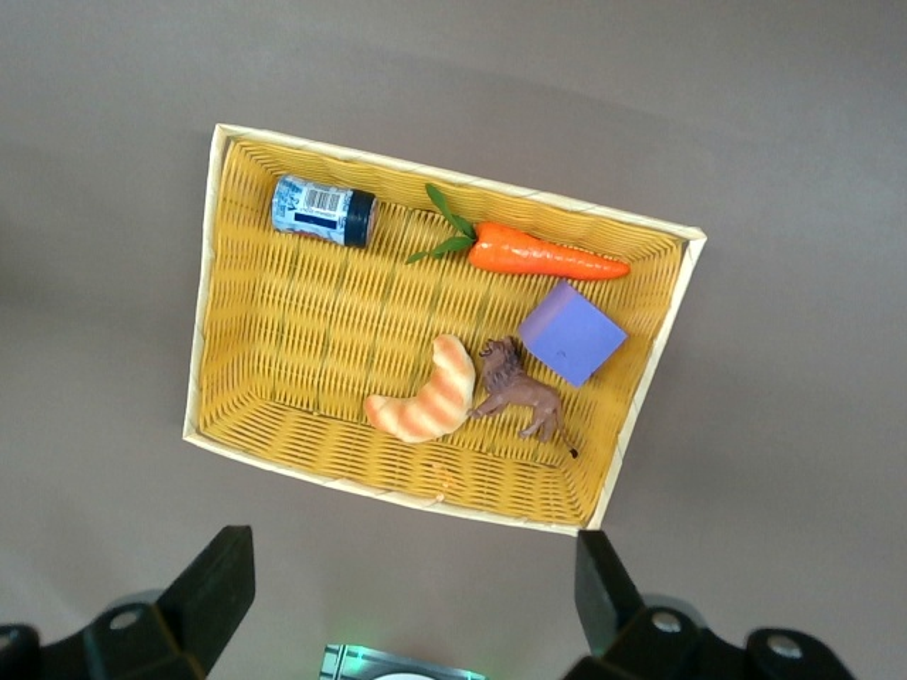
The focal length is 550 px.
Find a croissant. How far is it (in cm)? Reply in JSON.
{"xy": [427, 417], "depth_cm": 50.2}
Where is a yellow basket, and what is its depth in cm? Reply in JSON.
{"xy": [309, 325], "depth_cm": 51.9}
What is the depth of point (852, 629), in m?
0.595
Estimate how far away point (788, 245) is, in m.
0.485
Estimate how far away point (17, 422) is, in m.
0.562
